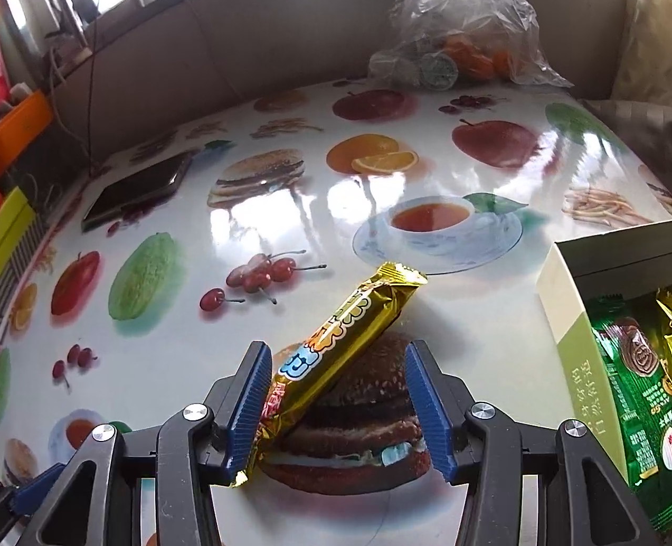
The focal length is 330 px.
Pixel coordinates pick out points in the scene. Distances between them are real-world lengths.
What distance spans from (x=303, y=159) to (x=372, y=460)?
247 millimetres

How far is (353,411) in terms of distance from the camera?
144 mm

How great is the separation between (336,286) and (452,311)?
68 mm

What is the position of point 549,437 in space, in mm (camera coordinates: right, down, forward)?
(58, 45, 66)

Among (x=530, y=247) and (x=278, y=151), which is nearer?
(x=530, y=247)

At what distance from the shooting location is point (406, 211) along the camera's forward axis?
0.706 ft

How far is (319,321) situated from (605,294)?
0.553 ft

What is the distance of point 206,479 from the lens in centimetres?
6.1

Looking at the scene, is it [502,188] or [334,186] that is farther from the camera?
[334,186]

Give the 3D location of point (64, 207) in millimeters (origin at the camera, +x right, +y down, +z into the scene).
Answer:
(-465, -109, 404)

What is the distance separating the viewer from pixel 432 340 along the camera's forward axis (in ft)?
0.52

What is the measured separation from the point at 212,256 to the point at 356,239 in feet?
0.36

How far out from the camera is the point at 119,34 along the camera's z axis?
337mm

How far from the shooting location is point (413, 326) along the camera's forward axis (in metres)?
0.17

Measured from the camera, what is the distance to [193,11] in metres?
0.34

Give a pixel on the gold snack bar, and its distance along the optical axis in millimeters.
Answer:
[337,342], 144 millimeters

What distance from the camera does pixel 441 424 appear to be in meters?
0.07

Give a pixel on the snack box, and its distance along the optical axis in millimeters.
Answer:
[579,327], 109 millimeters

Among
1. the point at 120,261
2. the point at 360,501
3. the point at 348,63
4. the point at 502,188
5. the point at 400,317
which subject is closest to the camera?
the point at 360,501
